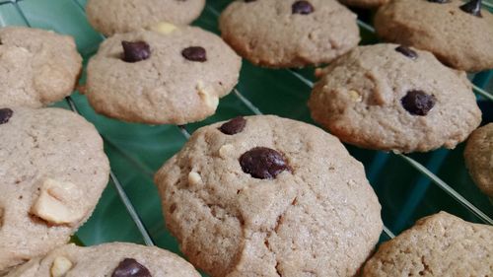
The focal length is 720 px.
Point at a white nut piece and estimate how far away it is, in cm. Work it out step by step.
Position in the image: (59, 202)
Endpoints: (37, 198), (85, 209)
Apparent size = sqrt((85 - 37)^2 + (209 - 198)^2) = 49 px
Physical size: about 1.2 cm
Distance = focal length * physical size / apparent size = 720 * 1.2 / 49 = 17.6 cm
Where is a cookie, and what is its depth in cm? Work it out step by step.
Position in the image: (393, 101)
Endpoints: (313, 91), (480, 112)
Apparent size = sqrt((480 - 313)^2 + (112 - 91)^2) = 168 px
Physical size: about 4.9 cm
Distance = focal length * physical size / apparent size = 720 * 4.9 / 168 = 21.0 cm
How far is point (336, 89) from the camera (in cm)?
21.2
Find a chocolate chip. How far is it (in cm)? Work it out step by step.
Position in the image: (263, 163)
Endpoints: (240, 161), (289, 167)
Apparent size = sqrt((289 - 240)^2 + (167 - 161)^2) = 49 px
Physical size: about 1.2 cm
Distance = focal length * physical size / apparent size = 720 * 1.2 / 49 = 17.6 cm
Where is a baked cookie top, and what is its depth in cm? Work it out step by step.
Position in the image: (107, 262)
Endpoints: (7, 276), (190, 264)
Apparent size = sqrt((190 - 7)^2 + (276 - 264)^2) = 183 px
Physical size: about 4.2 cm
Distance = focal length * physical size / apparent size = 720 * 4.2 / 183 = 16.5 cm
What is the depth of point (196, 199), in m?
0.180
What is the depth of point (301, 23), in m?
0.237
